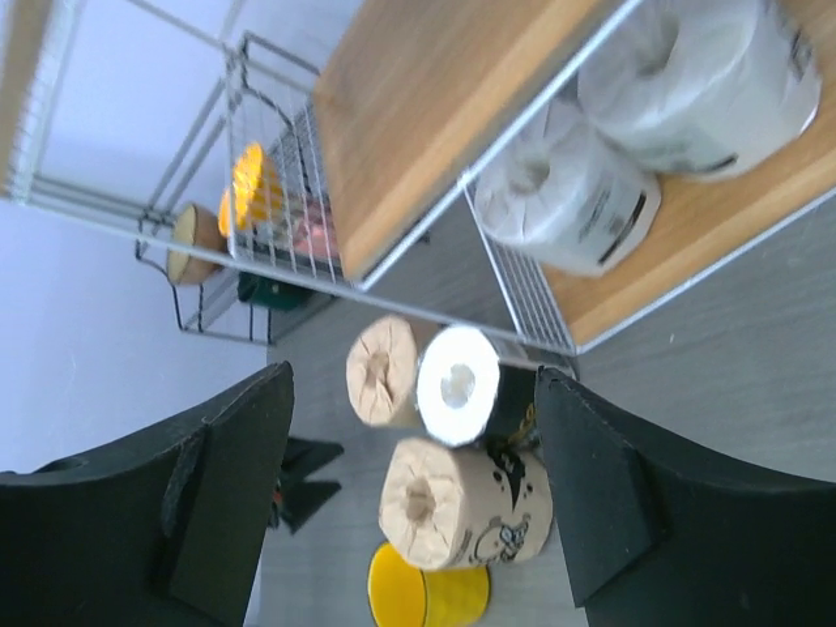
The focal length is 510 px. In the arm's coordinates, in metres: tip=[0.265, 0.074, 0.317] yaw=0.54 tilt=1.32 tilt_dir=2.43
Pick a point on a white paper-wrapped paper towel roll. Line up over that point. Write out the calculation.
White paper-wrapped paper towel roll: at (703, 85)
Going straight down, the gripper lands at: (766, 429)
Error right in the image ≈ 0.040 m (measured in the arm's xy plane; from this camera angle, the point appears left of the landing spot)
Error up in the image ≈ 0.175 m
Image right, in the arm's axes = (cos(yaw), sin(yaw)) = (cos(0.54), sin(0.54)) = (0.858, 0.514)
Image up, in the arm's axes = (-sin(yaw), cos(yaw)) = (-0.514, 0.858)
Move = error right × image right + error up × image up = 0.040 × (0.858, 0.514) + 0.175 × (-0.514, 0.858) = (-0.056, 0.171) m
Goal = tip + move = (0.265, 0.074) + (-0.056, 0.171) = (0.209, 0.245) m
Distance to move = √((-0.056)² + 0.171²) = 0.180 m
Lined up before moving (within 0.02 m)? 0.180 ≥ 0.02, so no
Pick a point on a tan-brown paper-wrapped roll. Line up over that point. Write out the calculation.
Tan-brown paper-wrapped roll: at (463, 508)
Going straight down, the gripper lands at: (766, 429)
Error right in the image ≈ -0.172 m
Error up in the image ≈ -0.054 m
Image right, in the arm's axes = (cos(yaw), sin(yaw)) = (cos(0.54), sin(0.54)) = (0.858, 0.514)
Image up, in the arm's axes = (-sin(yaw), cos(yaw)) = (-0.514, 0.858)
Move = error right × image right + error up × image up = -0.172 × (0.858, 0.514) + (-0.054) × (-0.514, 0.858) = (-0.120, -0.135) m
Goal = tip + move = (0.265, 0.074) + (-0.120, -0.135) = (0.145, -0.061) m
Distance to move = √((-0.120)² + (-0.135)²) = 0.181 m
Lined up before moving (within 0.02 m)? 0.181 ≥ 0.02, so no
